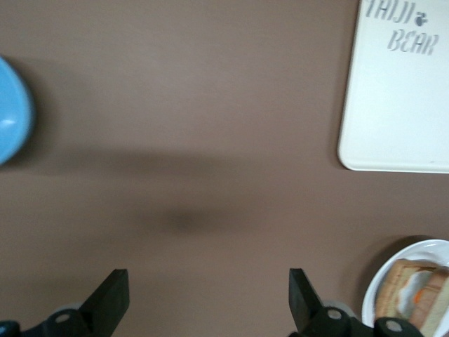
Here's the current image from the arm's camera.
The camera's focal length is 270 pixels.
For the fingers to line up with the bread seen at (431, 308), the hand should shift 0.324 m right.
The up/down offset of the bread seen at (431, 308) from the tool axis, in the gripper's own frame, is 0.169 m down.
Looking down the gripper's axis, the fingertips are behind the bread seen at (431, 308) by 0.237 m.
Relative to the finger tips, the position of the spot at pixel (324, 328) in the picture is lower.
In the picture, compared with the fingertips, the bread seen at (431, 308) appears lower.
